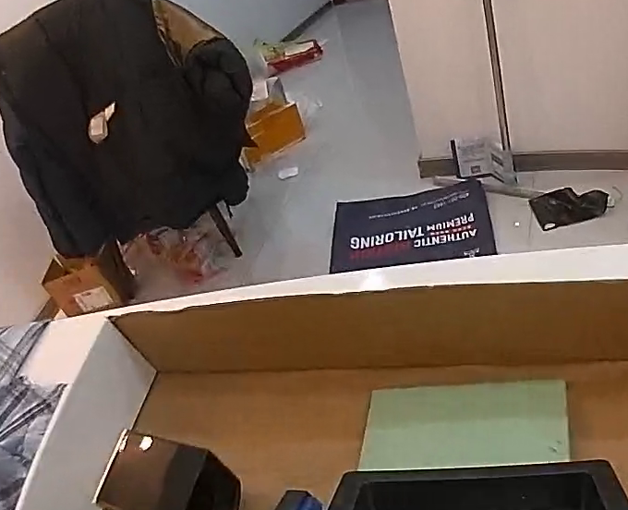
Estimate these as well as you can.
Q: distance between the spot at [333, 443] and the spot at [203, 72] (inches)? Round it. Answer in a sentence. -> In the real scene, the spot at [333, 443] and the spot at [203, 72] are separated by 47 in, point to point.
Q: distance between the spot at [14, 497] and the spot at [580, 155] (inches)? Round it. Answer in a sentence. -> In the real scene, the spot at [14, 497] and the spot at [580, 155] are separated by 61 in, point to point.
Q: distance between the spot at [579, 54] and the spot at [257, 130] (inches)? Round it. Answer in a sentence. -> In the real scene, the spot at [579, 54] and the spot at [257, 130] are separated by 47 in, point to point.
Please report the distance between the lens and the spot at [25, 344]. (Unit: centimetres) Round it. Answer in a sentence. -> The range from the camera to the spot at [25, 344] is 34 cm.
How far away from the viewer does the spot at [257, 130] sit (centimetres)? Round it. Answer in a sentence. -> The range from the camera to the spot at [257, 130] is 210 cm.
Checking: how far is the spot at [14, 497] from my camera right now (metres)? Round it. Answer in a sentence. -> In this image, the depth of the spot at [14, 497] is roughly 0.22 m.
